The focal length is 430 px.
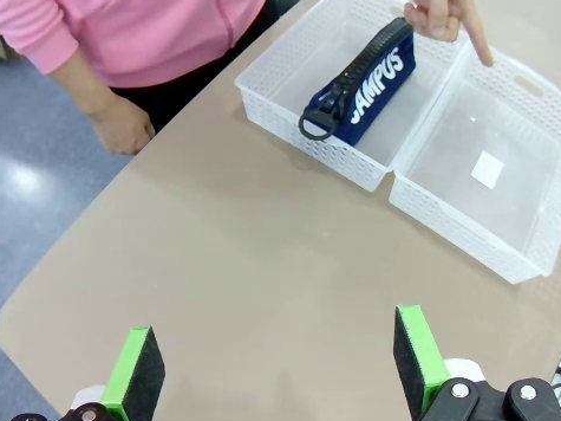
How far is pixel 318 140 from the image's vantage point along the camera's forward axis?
0.46 m

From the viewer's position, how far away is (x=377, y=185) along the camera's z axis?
1.626 feet

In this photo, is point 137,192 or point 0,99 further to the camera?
point 0,99

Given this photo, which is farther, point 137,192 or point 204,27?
point 204,27

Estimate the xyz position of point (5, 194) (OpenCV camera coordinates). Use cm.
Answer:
(-112.3, -6.4, 150.6)

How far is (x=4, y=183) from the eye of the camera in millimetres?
1526

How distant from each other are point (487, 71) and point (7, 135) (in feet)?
6.13

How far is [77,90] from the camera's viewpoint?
51.9cm

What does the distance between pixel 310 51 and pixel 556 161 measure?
1.335 feet

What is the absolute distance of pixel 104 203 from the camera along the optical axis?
50.5 centimetres

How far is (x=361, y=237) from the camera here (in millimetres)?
497

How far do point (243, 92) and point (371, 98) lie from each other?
17.1cm

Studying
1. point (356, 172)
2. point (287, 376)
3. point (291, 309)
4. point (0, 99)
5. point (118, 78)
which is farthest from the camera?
point (0, 99)

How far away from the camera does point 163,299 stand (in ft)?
1.50

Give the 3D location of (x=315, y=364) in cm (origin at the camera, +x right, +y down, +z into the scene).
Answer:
(3.9, 16.3, 43.5)

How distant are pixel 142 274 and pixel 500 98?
56.8 cm

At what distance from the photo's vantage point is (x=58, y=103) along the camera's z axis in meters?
1.71

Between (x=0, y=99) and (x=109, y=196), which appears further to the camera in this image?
(x=0, y=99)

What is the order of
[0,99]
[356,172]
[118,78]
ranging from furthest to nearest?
[0,99]
[118,78]
[356,172]

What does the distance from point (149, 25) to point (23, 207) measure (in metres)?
1.28

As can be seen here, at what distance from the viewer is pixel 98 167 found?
1.57 metres

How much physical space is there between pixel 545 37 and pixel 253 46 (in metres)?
0.57

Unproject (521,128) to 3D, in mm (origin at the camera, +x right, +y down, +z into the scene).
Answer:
(368, -122, 574)
